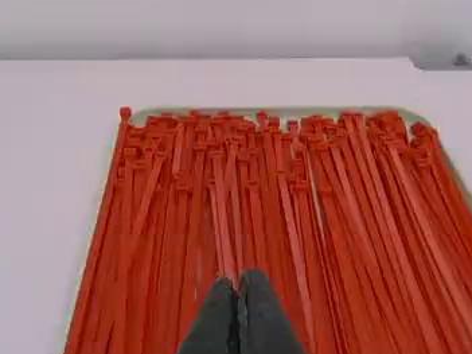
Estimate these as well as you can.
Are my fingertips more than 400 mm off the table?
no
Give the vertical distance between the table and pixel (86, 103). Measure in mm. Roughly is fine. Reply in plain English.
Its height is 0 mm.
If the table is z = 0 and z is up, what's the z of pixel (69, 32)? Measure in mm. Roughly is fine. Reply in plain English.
Its height is 20 mm.
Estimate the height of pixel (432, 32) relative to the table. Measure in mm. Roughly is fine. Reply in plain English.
It's 17 mm up.
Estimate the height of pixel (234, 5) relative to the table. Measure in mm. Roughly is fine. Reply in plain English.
Its height is 50 mm.
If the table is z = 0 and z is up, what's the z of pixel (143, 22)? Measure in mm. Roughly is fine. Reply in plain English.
Its height is 31 mm.
